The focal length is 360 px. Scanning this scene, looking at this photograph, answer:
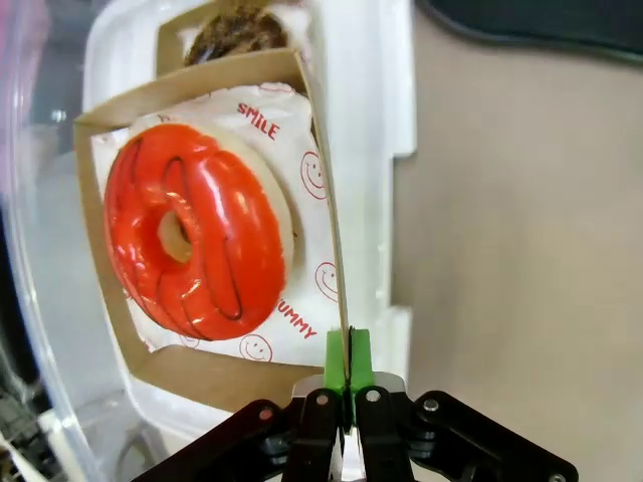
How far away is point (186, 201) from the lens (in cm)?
11.7

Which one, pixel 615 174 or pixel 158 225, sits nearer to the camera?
pixel 158 225

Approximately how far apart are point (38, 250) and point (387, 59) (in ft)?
1.06

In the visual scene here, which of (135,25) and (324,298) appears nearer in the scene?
(324,298)

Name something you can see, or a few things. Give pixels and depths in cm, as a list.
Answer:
- red donut (196, 244): 12.1 cm

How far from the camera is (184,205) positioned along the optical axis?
0.389ft

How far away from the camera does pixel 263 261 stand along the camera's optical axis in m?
0.12

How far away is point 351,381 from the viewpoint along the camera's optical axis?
0.11 meters

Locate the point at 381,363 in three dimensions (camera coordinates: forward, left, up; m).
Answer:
(0.250, -0.043, -0.084)

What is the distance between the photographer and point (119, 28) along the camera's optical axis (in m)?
0.27

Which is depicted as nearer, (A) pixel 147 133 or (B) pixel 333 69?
(A) pixel 147 133

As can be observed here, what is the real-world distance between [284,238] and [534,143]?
186mm

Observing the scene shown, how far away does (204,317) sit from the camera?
0.429 feet

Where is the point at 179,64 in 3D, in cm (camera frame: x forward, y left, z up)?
(25.9, 11.7, 15.0)

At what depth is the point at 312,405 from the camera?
0.10 meters

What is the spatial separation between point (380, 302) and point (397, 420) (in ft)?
0.55

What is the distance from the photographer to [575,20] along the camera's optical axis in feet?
0.57

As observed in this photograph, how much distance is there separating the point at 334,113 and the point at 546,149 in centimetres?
14.9
